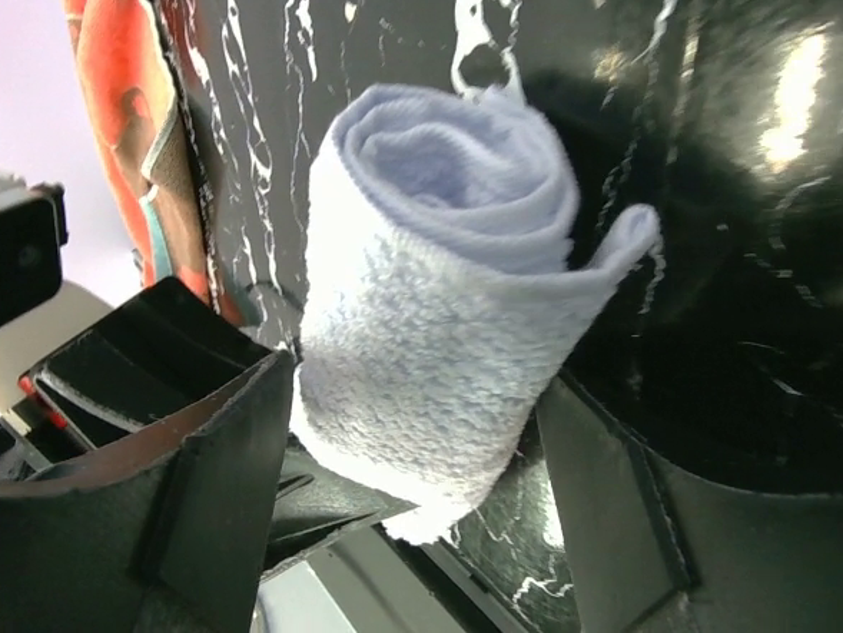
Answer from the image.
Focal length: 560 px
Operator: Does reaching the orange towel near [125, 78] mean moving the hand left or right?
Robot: left
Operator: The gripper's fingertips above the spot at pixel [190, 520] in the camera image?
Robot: yes
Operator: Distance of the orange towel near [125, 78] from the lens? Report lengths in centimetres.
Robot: approximately 37.7 centimetres
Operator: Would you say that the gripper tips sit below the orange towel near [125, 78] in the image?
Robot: yes
